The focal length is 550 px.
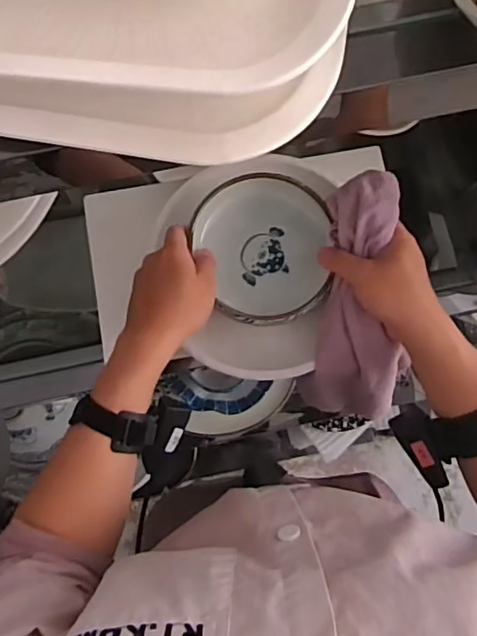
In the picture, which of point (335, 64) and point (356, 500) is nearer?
point (335, 64)

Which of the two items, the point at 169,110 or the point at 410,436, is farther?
the point at 410,436

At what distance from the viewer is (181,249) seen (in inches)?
20.67

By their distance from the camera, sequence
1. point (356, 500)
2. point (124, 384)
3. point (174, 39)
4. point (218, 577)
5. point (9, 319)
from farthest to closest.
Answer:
point (9, 319), point (124, 384), point (356, 500), point (218, 577), point (174, 39)

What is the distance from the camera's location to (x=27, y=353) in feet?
3.091

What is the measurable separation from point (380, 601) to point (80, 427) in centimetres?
28.8

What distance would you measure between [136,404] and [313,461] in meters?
1.152

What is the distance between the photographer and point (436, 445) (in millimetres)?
491

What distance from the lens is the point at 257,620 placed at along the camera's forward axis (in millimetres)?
278

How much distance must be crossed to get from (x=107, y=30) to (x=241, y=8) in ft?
0.224

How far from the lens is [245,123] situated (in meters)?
0.282

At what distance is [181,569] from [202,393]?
0.578 meters

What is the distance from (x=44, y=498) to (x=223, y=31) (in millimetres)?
372

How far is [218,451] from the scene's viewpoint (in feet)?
6.080

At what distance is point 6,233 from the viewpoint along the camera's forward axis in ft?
2.010

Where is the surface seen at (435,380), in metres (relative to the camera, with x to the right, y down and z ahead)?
(0.174, 0.055, 0.484)

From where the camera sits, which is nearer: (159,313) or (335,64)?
(335,64)

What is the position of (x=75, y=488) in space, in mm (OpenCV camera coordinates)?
(-135, 141, 452)

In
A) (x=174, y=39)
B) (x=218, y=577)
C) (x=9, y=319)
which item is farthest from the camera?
(x=9, y=319)

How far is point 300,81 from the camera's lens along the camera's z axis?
0.285 m

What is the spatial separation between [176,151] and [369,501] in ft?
0.934

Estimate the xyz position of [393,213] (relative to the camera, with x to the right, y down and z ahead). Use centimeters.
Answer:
(14.4, -9.7, 51.4)

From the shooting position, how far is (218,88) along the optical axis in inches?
9.97
